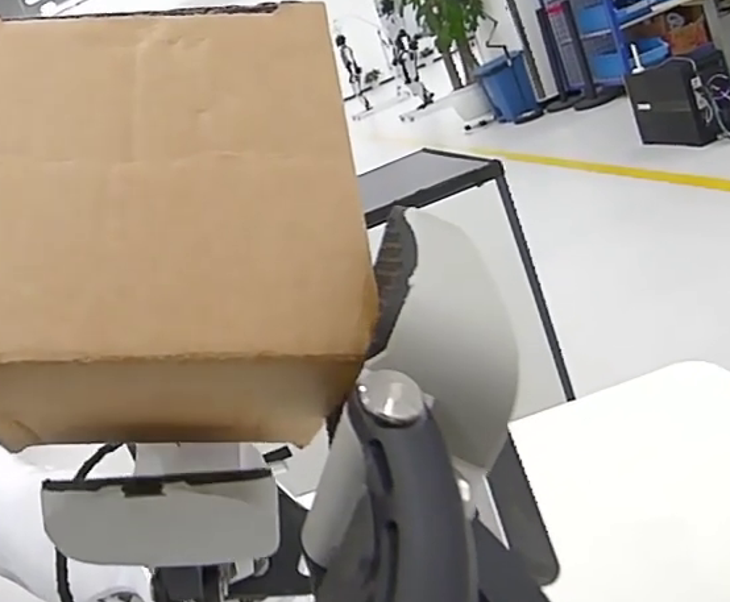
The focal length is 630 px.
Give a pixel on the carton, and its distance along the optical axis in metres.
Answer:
(136,221), 0.096 metres

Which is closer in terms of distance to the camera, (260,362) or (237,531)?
(260,362)

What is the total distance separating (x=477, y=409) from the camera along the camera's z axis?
0.094m

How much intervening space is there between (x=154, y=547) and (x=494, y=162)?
0.982 metres

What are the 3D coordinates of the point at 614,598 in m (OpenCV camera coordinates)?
(0.188, 0.231, 0.559)

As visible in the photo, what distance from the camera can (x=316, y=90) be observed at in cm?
11.3

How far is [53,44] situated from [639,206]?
3.373 meters

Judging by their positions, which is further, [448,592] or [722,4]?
[722,4]

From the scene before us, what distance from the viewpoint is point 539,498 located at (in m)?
0.687

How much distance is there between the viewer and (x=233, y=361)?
9.2 centimetres

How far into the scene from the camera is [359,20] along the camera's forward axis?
263.73 inches

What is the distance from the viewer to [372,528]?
82mm

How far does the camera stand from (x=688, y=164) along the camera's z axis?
342.8cm

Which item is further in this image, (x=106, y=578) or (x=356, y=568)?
(x=106, y=578)

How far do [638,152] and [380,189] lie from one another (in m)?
3.147

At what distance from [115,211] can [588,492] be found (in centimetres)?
66.2

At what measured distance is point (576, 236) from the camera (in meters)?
3.133

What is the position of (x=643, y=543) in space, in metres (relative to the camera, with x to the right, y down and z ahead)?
(0.225, 0.201, 0.604)
